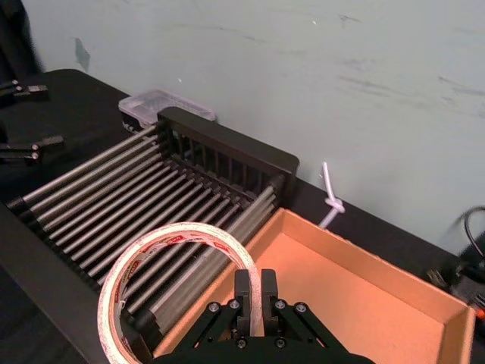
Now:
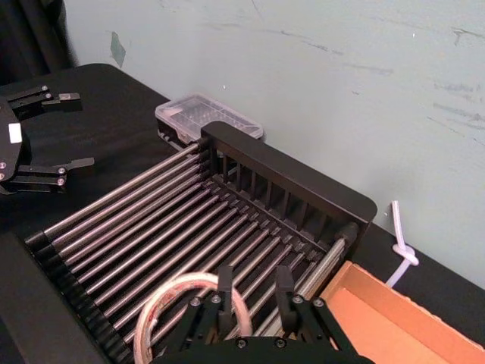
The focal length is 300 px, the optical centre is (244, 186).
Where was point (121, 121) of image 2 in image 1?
[89, 118]
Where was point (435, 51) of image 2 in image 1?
[331, 34]
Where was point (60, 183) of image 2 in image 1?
[34, 157]
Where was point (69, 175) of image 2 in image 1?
[41, 151]
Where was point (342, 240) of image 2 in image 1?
[270, 187]
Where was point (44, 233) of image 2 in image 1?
[23, 199]
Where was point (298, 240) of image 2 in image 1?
[245, 200]
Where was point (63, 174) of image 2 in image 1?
[36, 149]
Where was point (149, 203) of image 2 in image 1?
[115, 179]
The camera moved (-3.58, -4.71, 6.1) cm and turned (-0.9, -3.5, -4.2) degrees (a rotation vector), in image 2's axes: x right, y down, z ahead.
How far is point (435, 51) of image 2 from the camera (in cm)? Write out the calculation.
Match in image 1: (331, 34)
Lens distortion: small
Without the rotation = (331, 34) rotated by (0.9, 3.5, 4.2) degrees = (364, 32)
Parallax in x = 364 − 435 = -71 px
Pixels from centre = 364 − 244 = 120 px
Depth = (focal length × move right − pixels from centre × move ahead) ÷ parallax = (300 × (-3.58) − 120 × 6.1) ÷ (-71) = (-1074 − 732) ÷ (-71) = -1806 ÷ (-71) = 25.4 cm
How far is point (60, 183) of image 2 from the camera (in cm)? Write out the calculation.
Match in image 1: (34, 157)
Lens distortion: small
Without the rotation = (34, 157) rotated by (0.9, 3.5, 4.2) degrees = (63, 139)
Parallax in y = 139 − 183 = -44 px
Pixels from centre = 139 − 186 = -47 px
Depth = (focal length × move down − pixels from centre × move ahead) ÷ parallax = (300 × (-4.71) − (-47) × 6.1) ÷ (-44) = (-1413 − (-286.7)) ÷ (-44) = -1126.3 ÷ (-44) = 25.6 cm
